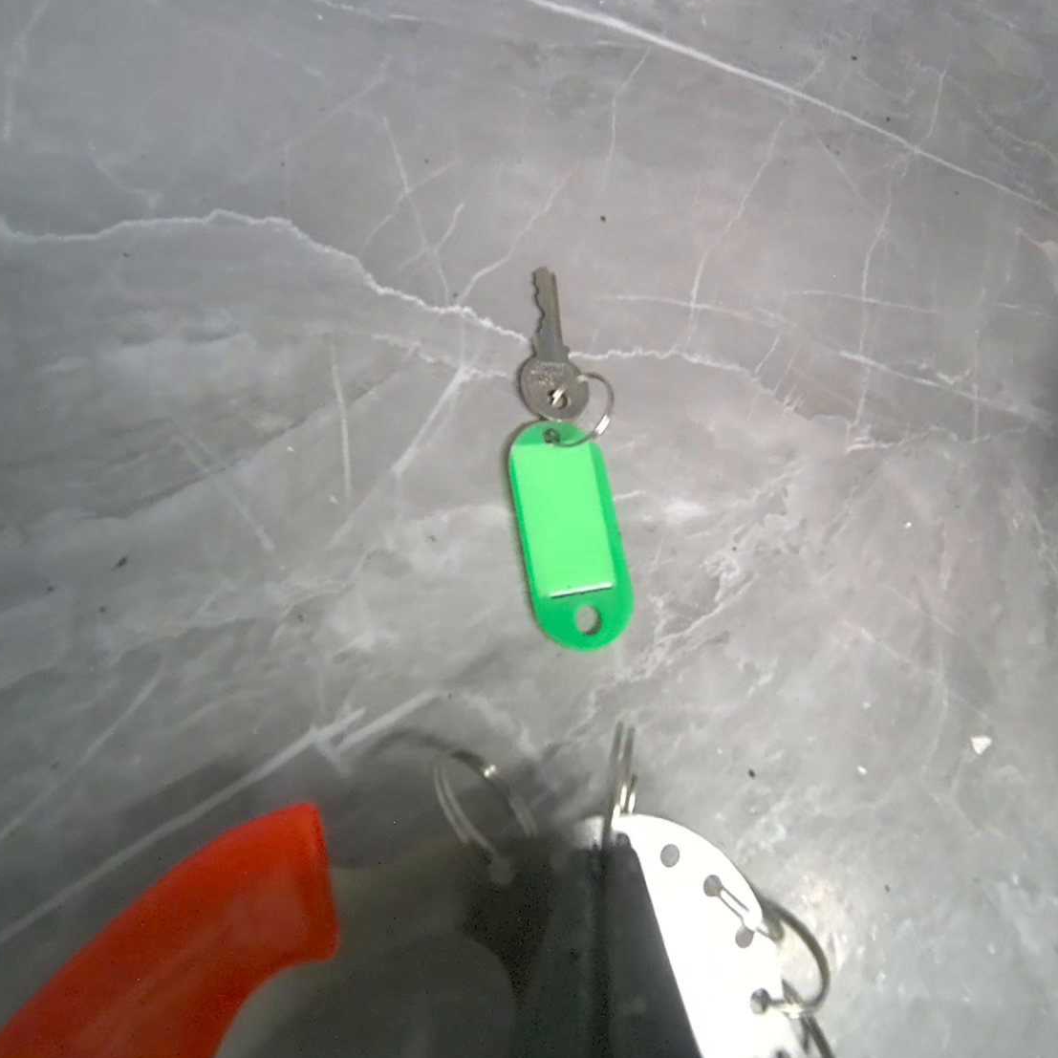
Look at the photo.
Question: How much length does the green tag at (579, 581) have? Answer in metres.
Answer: 0.048

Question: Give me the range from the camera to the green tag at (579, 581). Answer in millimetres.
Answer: 137

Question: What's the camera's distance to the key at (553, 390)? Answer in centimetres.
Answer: 15.0

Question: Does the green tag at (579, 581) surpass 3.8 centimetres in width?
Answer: no

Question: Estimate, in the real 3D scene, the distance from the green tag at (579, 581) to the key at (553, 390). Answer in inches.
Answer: 1.7

